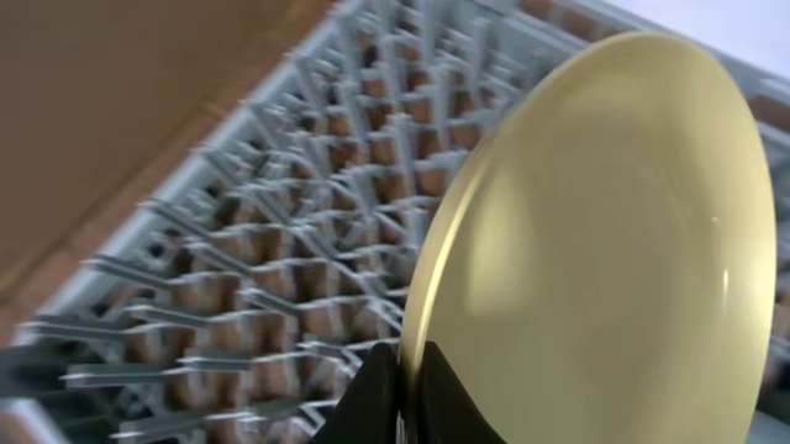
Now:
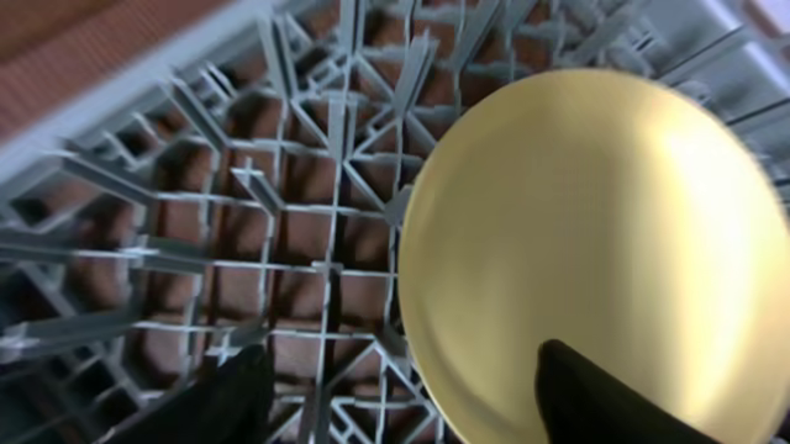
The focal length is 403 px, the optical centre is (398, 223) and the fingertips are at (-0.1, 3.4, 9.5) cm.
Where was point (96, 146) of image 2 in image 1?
[130, 259]
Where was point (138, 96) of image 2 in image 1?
[150, 223]
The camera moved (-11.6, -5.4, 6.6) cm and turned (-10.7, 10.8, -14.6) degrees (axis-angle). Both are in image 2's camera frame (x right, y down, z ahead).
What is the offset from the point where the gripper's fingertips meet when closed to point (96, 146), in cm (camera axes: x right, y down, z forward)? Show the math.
In image 1: (130, 259)
Lens distortion: small
Corrected for the turn = (130, 259) rotated by (10.7, -10.8, 14.6) degrees = (7, 91)
Shift in x = 7 − 96 = -89 px
Pixels from centre = 7 − 398 = -391 px
Depth = (focal length × move right − pixels from centre × move ahead) / shift = (403 × (-11.6) − (-391) × 6.6) / (-89) = (-4674.8 − (-2580.6)) / (-89) = -2094.2 / (-89) = 23.5 cm
Right of the camera ≈ -17.9 cm
Down from the camera ≈ -4.6 cm
Offset = (right, down, depth) − fingertips = (-17.9, -4.6, 23.5) − (-0.1, 3.4, 9.5) = (-17.8, -8.0, 14.0) cm
Between the fingers? no
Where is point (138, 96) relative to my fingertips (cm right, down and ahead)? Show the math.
In image 1: (150, 223)
Lens distortion: small
Corrected for the turn = (150, 223) rotated by (10.7, -10.8, 14.6) degrees = (39, 55)
Shift in x = 39 − 138 = -99 px
Pixels from centre = 39 − 398 = -359 px
Depth = (focal length × move right − pixels from centre × move ahead) / shift = (403 × (-11.6) − (-359) × 6.6) / (-99) = (-4674.8 − (-2369.4)) / (-99) = -2305.4 / (-99) = 23.3 cm
Right of the camera ≈ -15.3 cm
Down from the camera ≈ -7.4 cm
Offset = (right, down, depth) − fingertips = (-15.3, -7.4, 23.3) − (-0.1, 3.4, 9.5) = (-15.2, -10.8, 13.8) cm
Between the fingers? no
